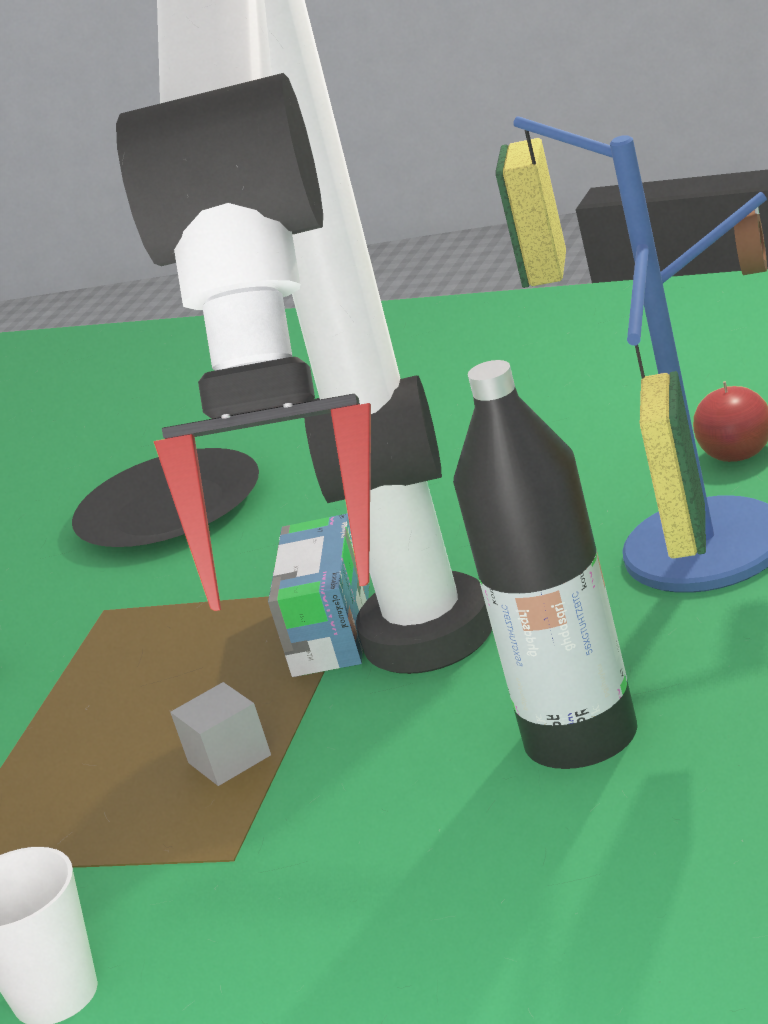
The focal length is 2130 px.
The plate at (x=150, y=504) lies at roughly 7.1 feet from the camera.
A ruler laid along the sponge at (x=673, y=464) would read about 0.4 feet.
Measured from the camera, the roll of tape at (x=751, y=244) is 5.6 feet away.
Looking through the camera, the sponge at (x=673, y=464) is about 4.9 feet away.
